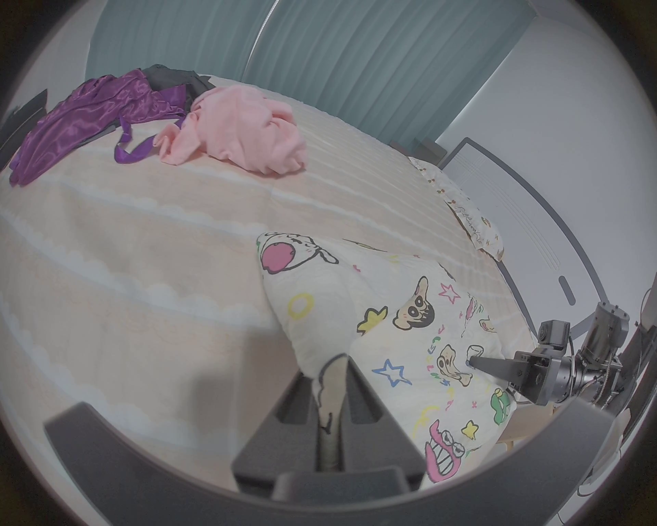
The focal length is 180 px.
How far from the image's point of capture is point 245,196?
0.576 feet

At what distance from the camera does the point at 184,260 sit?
0.110 metres

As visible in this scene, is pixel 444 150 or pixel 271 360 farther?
pixel 444 150

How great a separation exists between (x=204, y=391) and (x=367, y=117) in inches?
66.85

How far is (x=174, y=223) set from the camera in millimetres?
120

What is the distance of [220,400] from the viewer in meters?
0.075

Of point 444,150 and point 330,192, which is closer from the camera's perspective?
point 330,192

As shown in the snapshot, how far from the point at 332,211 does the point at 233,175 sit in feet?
0.437

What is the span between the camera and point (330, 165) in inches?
12.79

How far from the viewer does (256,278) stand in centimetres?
13.1

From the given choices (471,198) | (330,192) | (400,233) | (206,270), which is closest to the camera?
(206,270)

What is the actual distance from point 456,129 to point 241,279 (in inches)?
75.18

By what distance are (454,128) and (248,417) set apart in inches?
78.37

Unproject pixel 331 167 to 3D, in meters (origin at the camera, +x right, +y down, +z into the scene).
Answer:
(0.007, -0.187, 0.322)

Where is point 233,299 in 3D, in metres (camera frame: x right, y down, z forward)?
(-0.065, 0.026, 0.114)

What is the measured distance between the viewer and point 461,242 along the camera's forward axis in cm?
49.7

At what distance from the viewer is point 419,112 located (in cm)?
111.8

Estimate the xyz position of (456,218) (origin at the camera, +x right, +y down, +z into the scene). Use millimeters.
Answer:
(590, -200, 684)

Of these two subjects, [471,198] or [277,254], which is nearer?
[277,254]

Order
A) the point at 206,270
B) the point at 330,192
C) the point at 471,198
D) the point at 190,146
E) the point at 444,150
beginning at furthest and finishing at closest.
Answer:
1. the point at 444,150
2. the point at 471,198
3. the point at 330,192
4. the point at 190,146
5. the point at 206,270

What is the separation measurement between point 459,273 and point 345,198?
300 millimetres

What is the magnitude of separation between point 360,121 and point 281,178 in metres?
1.444

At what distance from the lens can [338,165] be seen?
348mm
